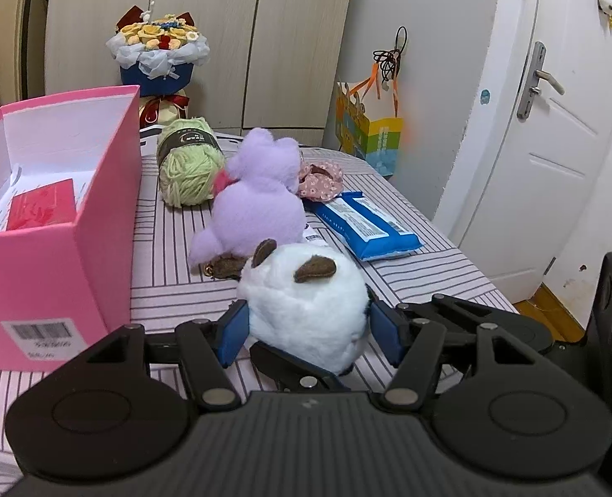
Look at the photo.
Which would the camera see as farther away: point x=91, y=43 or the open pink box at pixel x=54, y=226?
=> Farther: point x=91, y=43
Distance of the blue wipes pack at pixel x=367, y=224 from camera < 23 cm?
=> no
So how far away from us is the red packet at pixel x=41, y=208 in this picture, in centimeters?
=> It's 24.3 cm away.
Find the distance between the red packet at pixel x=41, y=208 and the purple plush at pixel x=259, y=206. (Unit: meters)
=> approx 0.253 m
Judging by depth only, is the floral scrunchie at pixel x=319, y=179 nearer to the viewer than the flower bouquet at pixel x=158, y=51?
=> yes
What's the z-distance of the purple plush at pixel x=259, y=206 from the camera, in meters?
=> That's 0.220 m.
